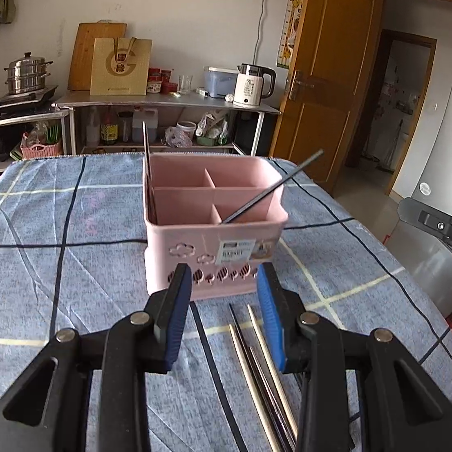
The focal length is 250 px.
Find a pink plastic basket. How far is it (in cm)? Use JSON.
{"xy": [198, 191], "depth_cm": 26.0}
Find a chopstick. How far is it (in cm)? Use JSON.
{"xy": [254, 323], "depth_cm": 26.3}
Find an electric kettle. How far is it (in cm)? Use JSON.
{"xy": [247, 95], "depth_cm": 124.2}
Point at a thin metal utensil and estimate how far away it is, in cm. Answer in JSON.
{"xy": [268, 191], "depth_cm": 21.5}
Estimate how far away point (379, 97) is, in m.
2.757
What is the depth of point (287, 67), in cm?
165.8
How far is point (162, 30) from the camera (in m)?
1.258
